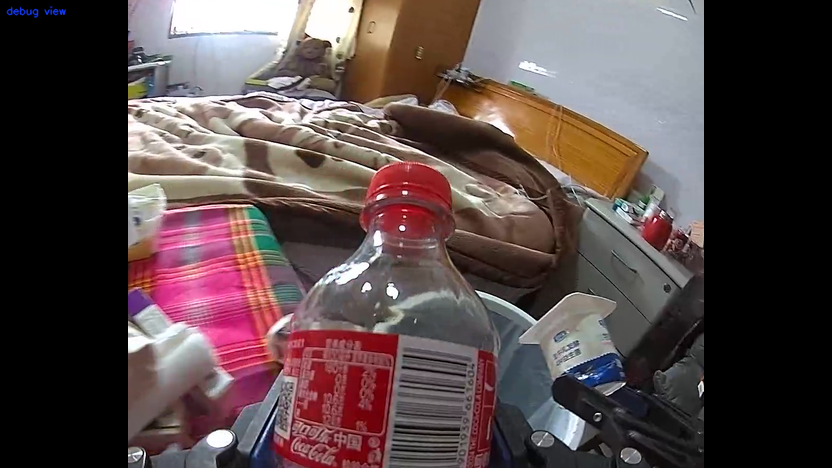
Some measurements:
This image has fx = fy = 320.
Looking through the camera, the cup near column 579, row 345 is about 176 mm away.
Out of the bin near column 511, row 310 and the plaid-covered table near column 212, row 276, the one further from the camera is the bin.
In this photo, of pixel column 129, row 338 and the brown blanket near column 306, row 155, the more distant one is the brown blanket near column 306, row 155.
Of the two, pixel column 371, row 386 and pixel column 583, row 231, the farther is pixel column 583, row 231.
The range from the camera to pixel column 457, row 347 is 80 mm.
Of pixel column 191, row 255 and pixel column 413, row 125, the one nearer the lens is pixel column 191, row 255.
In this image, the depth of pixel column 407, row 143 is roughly 1150 mm.
